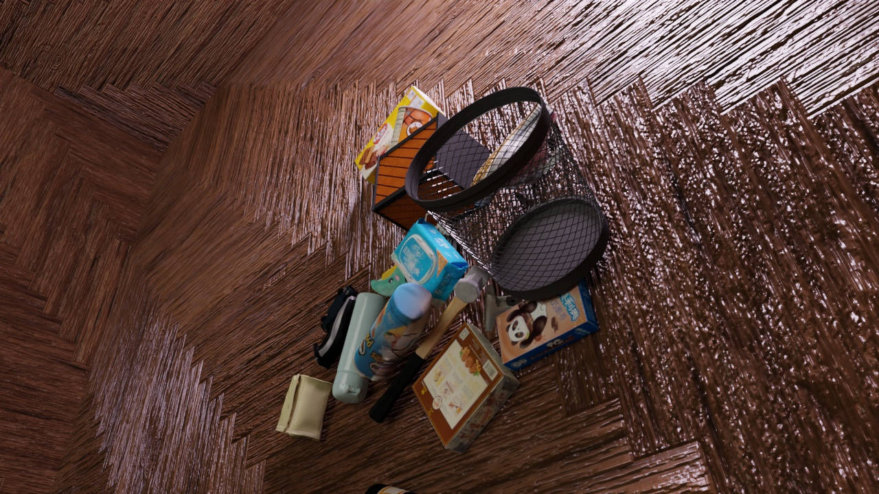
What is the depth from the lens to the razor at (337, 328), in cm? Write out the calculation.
Edges: (355, 298), (315, 359)
True size parallel to the image plane ≈ 15.1 cm
Size in the image = sqrt((355 - 315)^2 + (359 - 298)^2) = 73 px
Focal length ≈ 630 px
Distance = focal length * true size / size in the image = 630 * 15.1 / 73 = 130.3 cm
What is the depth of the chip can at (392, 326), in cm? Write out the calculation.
Edges: (423, 286), (366, 377)
True size parallel to the image plane ≈ 18.2 cm
Size in the image = sqrt((423 - 366)^2 + (377 - 286)^2) = 107 px
Distance = focal length * true size / size in the image = 630 * 18.2 / 107 = 107.2 cm
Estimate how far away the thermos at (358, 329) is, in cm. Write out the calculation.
Edges: (373, 292), (346, 403)
True size parallel to the image plane ≈ 21.8 cm
Size in the image = sqrt((373 - 346)^2 + (403 - 292)^2) = 114 px
Distance = focal length * true size / size in the image = 630 * 21.8 / 114 = 120.5 cm
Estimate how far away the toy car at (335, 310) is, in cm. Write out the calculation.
Edges: (352, 286), (321, 327)
True size parallel to the image plane ≈ 11.0 cm
Size in the image = sqrt((352 - 321)^2 + (327 - 286)^2) = 51 px
Distance = focal length * true size / size in the image = 630 * 11.0 / 51 = 135.9 cm
